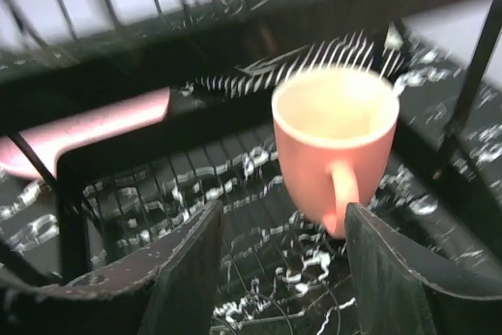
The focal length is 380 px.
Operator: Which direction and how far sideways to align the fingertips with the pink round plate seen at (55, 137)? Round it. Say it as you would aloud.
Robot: twenty-six centimetres to the left
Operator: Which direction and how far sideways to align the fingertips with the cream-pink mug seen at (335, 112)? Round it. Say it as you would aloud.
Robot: four centimetres to the right
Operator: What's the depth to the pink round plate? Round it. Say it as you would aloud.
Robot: forty-two centimetres
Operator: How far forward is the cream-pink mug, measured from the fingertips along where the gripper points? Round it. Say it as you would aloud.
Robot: twelve centimetres
